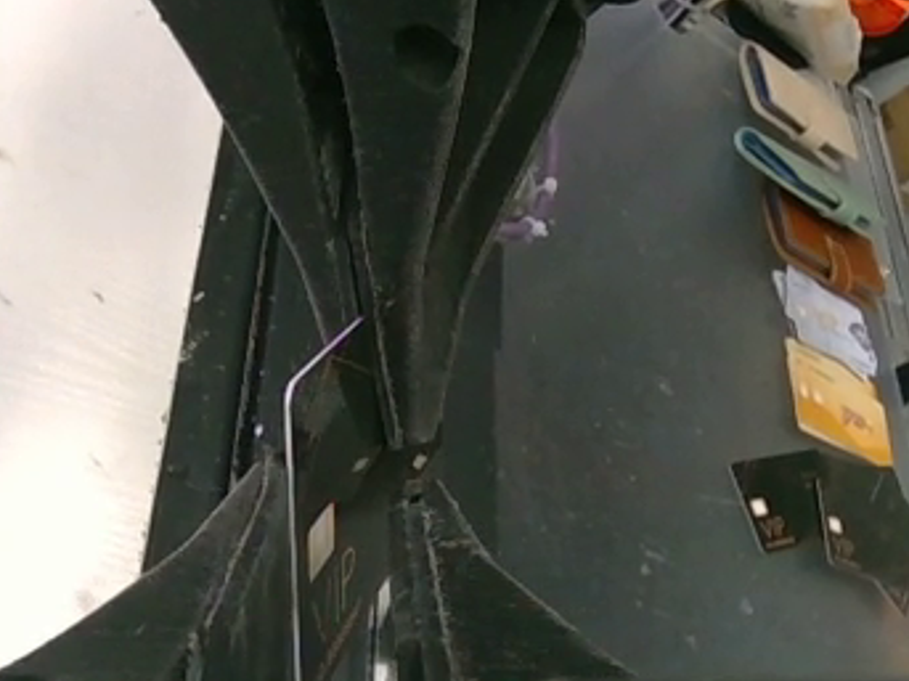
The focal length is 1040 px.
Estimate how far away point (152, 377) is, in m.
0.394
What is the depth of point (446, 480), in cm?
45.8
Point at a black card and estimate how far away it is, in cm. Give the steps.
Position in the image: (775, 486)
Opposite edges: (774, 455), (791, 547)
Size in pixels = √((791 - 774)² + (547 - 455)²) = 94 px
Real size ≈ 5.5 cm
Distance from the camera = focal length · real size / size in pixels = 1040 · 5.5 / 94 = 60.9 cm
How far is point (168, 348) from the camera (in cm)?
40.3
